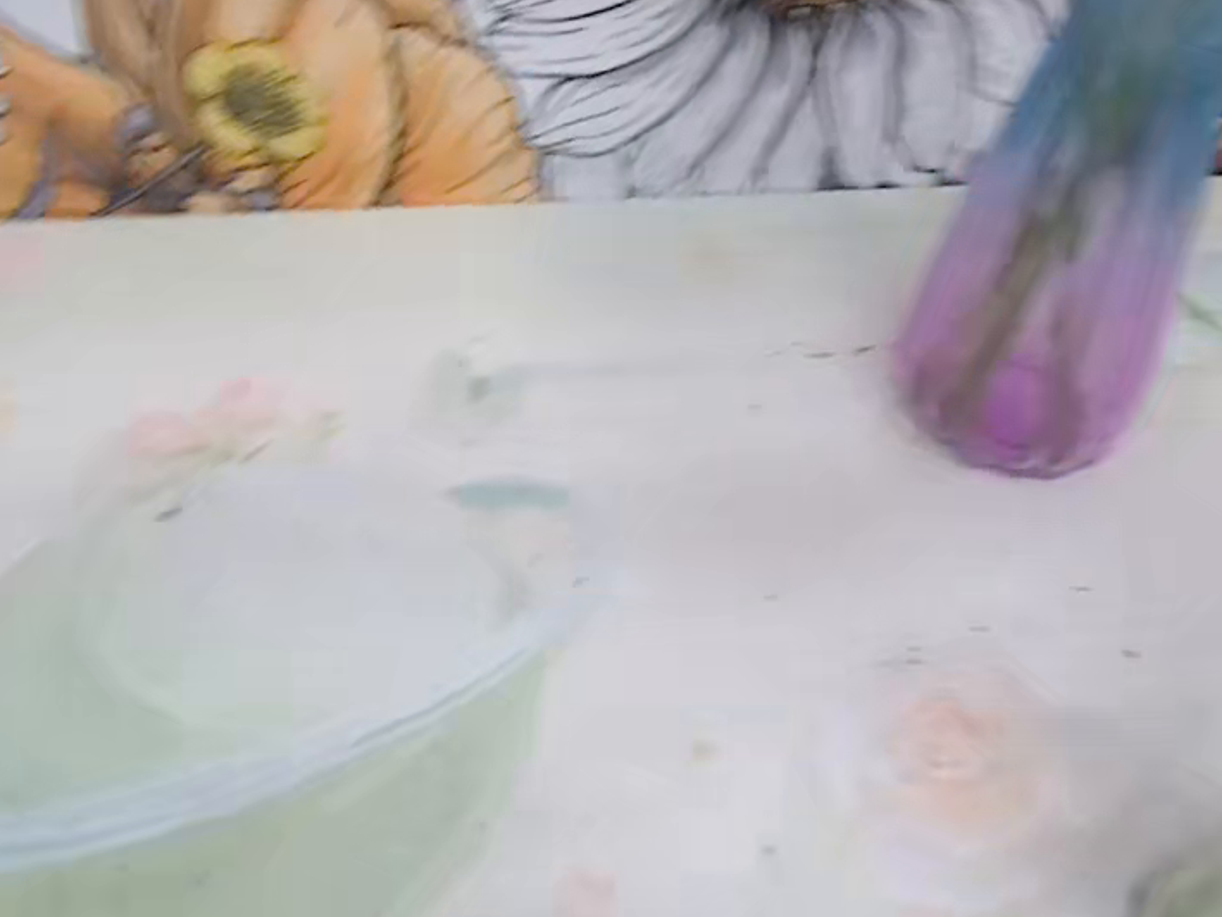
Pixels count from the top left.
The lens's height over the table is thirteen inches.
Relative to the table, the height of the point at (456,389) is zero inches.
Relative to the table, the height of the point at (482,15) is three inches.
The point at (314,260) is zero inches above the table.
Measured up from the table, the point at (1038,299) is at three inches.
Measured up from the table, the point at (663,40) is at three inches.
